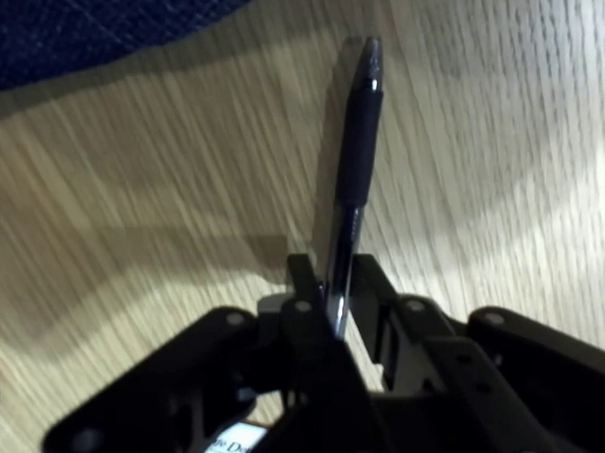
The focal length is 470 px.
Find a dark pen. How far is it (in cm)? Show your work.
Pixel: (356, 162)
Edges: (336, 185), (368, 189)
Apparent size = sqrt((368 - 336)^2 + (189 - 185)^2) = 32 px
Physical size ≈ 1.1 cm
Depth = focal length * physical size / apparent size = 470 * 1.1 / 32 = 16.2 cm
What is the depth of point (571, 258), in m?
0.18
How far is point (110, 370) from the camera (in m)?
0.19
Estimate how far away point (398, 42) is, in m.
0.15
